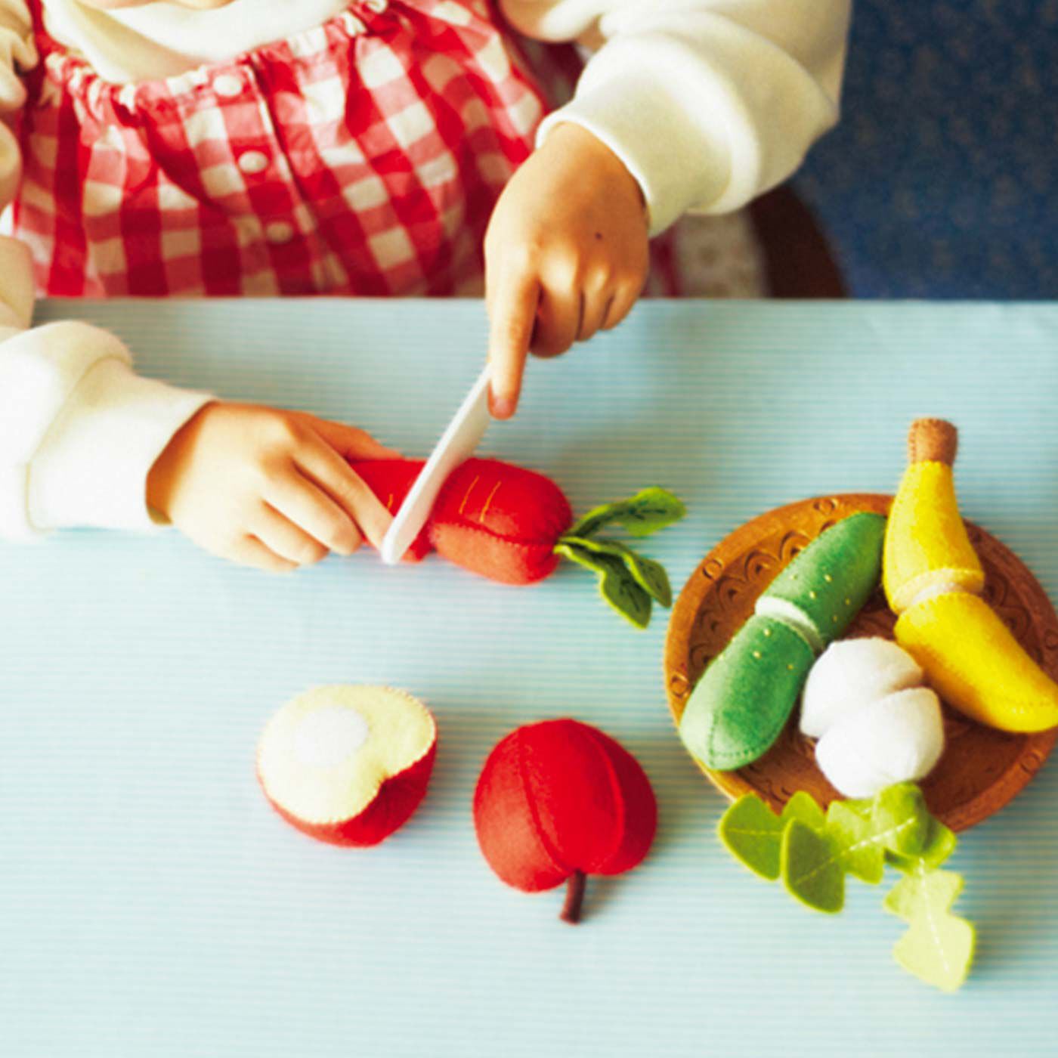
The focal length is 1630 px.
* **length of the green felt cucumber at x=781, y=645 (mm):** 116
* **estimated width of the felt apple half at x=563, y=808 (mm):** 70
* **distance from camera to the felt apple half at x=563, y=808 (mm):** 614
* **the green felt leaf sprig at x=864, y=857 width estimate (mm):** 54
